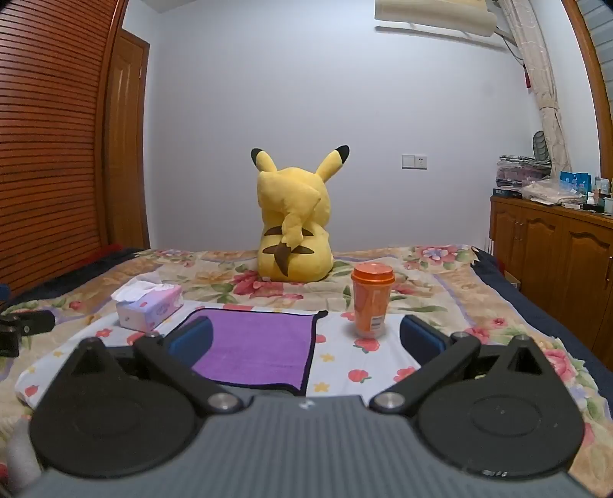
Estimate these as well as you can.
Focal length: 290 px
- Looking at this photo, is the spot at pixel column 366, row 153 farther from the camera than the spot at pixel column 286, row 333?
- yes
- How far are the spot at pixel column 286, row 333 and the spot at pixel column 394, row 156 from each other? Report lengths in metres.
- About 1.49 m apart.
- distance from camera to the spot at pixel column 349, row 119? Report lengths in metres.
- 1.65 m or so.
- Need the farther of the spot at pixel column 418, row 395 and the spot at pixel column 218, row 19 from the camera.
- The spot at pixel column 218, row 19 lies farther out.
